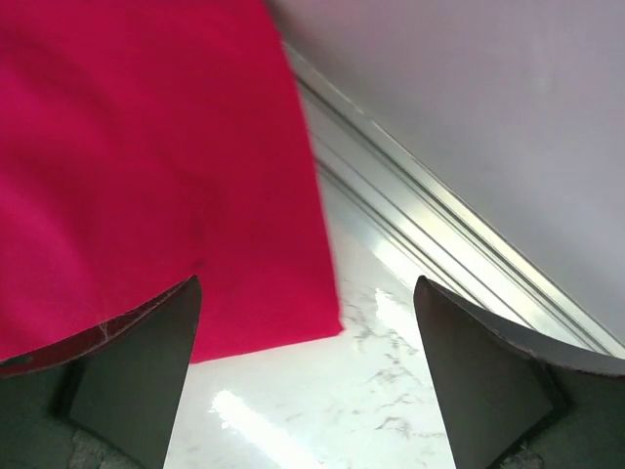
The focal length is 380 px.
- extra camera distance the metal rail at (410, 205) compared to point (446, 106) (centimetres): 5.9
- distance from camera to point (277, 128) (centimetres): 21.7
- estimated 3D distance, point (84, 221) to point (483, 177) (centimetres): 21.7
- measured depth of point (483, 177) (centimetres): 19.2
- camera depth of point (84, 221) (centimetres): 21.4
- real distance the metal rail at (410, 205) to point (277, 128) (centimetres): 8.9
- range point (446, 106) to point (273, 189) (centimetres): 10.0
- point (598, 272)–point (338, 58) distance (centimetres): 17.0
